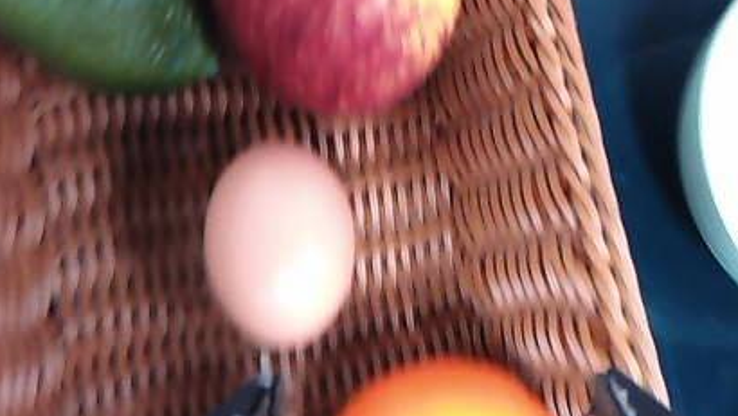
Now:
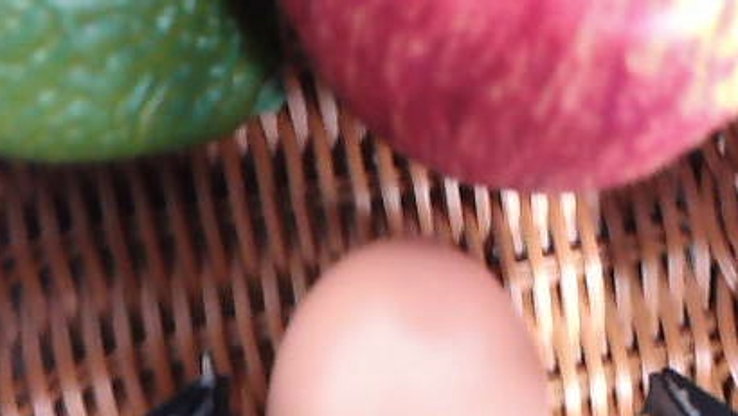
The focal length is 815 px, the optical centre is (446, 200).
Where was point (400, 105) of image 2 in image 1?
[272, 42]
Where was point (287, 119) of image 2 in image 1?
[218, 98]
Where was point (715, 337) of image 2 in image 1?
[453, 224]
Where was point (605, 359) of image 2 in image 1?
[394, 236]
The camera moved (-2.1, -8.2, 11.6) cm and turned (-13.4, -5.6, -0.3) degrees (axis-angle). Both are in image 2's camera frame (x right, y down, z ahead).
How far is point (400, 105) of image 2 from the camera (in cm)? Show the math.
In image 1: (272, 42)
Lens distortion: small
With the camera's turn undone = (272, 42) rotated by (13.4, 5.6, 0.3) degrees = (345, -166)
Parallax in y = -166 - 105 = -271 px
Pixels from centre = -166 - 200 = -366 px
Depth = (focal length × move down - pixels from centre × move ahead) / parallax = (815 × (-8.2) - (-366) × 11.6) / (-271) = (-6683 - (-4245.6)) / (-271) = -2437.4 / (-271) = 9.0 cm
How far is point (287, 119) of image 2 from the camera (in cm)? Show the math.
In image 1: (218, 98)
Lens distortion: small
With the camera's turn undone = (218, 98) rotated by (13.4, 5.6, 0.3) degrees = (293, -102)
Parallax in y = -102 - 119 = -221 px
Pixels from centre = -102 - 200 = -302 px
Depth = (focal length × move down - pixels from centre × move ahead) / parallax = (815 × (-8.2) - (-302) × 11.6) / (-221) = (-6683 - (-3503.2)) / (-221) = -3179.8 / (-221) = 14.4 cm
